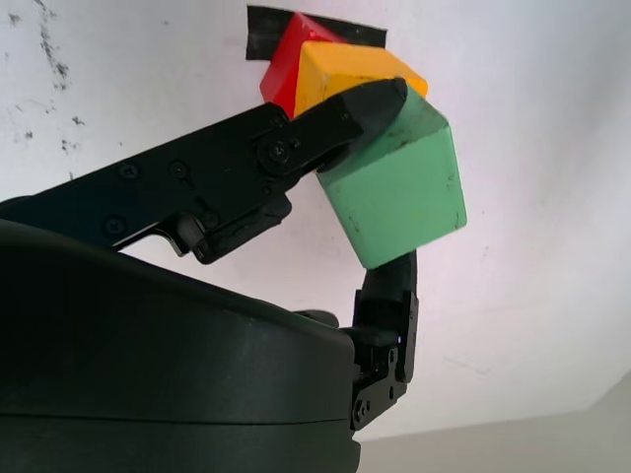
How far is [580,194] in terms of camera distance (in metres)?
0.365

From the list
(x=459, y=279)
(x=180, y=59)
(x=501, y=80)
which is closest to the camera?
(x=180, y=59)

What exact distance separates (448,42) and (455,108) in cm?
4.8

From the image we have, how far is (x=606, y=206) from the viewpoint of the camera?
38.3 cm

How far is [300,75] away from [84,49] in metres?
0.125

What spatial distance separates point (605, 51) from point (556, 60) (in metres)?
0.040

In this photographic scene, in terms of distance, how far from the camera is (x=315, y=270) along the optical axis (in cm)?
35.7

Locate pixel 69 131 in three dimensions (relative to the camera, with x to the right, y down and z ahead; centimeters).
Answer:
(-15.5, -6.5, 23.4)

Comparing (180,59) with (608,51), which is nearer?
(180,59)

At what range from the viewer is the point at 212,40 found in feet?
0.718

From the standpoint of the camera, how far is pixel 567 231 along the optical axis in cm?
39.4

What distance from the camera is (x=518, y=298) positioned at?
45.2 cm

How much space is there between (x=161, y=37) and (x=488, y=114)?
22.8 cm

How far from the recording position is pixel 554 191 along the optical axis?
1.166ft

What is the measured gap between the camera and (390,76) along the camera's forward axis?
0.153 m

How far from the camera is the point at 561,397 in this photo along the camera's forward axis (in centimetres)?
68.3

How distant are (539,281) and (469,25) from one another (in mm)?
309

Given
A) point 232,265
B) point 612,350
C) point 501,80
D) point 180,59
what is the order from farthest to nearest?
1. point 612,350
2. point 232,265
3. point 501,80
4. point 180,59

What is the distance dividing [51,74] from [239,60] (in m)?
0.103

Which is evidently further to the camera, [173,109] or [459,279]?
[459,279]

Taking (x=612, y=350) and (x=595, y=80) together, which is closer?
(x=595, y=80)

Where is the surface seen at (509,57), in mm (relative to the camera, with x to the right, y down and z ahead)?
(128, -124, 265)

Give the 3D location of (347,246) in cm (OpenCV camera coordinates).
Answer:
(2.1, 0.8, 34.5)
